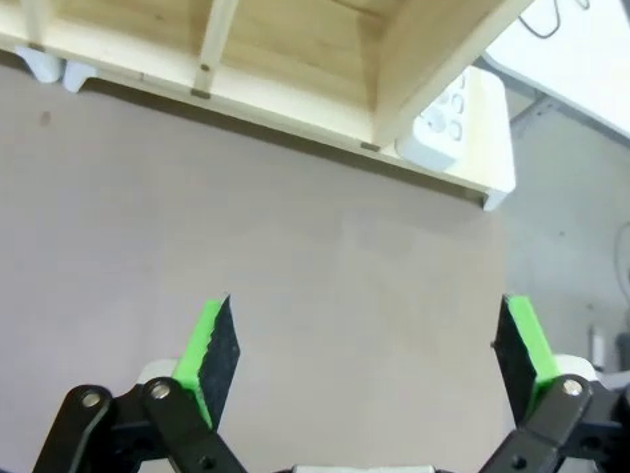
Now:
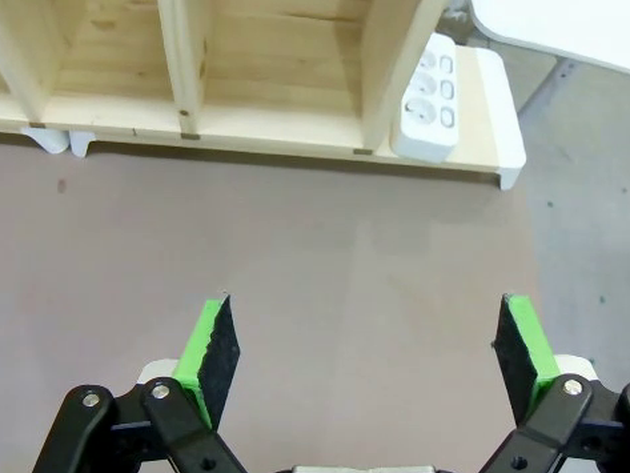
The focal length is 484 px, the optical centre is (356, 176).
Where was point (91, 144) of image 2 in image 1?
[88, 80]
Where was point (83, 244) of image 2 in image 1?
[59, 186]
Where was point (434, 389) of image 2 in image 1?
[401, 394]
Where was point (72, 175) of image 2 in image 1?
[59, 110]
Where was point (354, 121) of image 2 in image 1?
[367, 115]
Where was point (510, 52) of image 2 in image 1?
hidden
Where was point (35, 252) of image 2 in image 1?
[4, 185]
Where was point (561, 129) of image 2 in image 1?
hidden
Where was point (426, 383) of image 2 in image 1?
[395, 386]
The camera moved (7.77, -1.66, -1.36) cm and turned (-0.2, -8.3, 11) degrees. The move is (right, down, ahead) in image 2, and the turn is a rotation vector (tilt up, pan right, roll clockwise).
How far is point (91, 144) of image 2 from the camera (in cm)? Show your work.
In image 1: (88, 80)
Lens distortion: too large to triangulate
Estimated depth ≈ 53.7 cm
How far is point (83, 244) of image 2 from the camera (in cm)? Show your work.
In image 1: (59, 186)
Lens distortion: too large to triangulate
Estimated depth ≈ 47.9 cm
